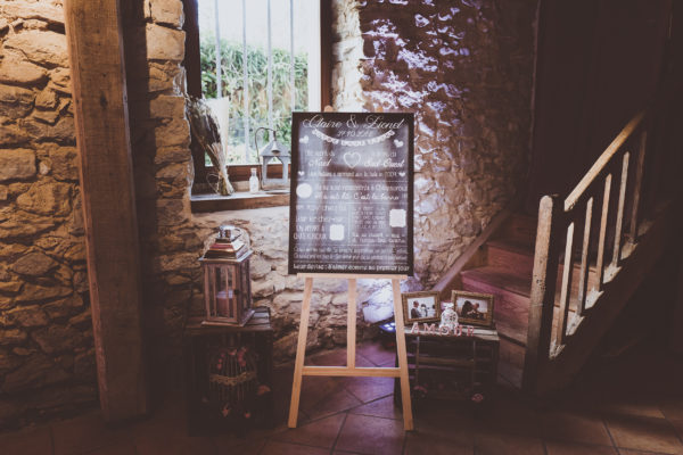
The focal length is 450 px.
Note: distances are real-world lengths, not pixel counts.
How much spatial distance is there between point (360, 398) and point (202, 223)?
1.44m

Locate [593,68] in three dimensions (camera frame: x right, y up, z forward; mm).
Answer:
(2041, 1285, 3664)

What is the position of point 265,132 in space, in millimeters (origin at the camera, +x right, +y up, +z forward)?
(-556, 698, 3324)

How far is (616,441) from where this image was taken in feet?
7.79

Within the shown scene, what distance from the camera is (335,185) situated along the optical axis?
2.47m

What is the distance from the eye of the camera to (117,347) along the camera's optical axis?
7.84 ft

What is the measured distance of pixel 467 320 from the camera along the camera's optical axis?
271 cm

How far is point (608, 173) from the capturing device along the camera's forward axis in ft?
8.64

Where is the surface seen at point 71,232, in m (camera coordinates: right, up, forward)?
(-1.44, -0.03, 2.40)

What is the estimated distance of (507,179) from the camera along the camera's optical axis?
3.97 m

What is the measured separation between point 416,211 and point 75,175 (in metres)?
2.30

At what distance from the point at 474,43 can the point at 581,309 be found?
83.6 inches

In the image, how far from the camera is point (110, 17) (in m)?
2.12

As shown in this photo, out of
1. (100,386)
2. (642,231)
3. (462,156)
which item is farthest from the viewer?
(462,156)

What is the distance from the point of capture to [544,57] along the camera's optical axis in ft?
12.7

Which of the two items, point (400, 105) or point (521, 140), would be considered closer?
point (400, 105)

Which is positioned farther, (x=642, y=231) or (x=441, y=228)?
(x=441, y=228)

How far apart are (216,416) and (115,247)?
104cm

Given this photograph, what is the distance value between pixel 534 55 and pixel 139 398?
3986mm

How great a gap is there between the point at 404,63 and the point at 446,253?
1538 mm

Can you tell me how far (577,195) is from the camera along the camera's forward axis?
8.30ft

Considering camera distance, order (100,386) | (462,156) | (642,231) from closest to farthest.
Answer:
(100,386), (642,231), (462,156)
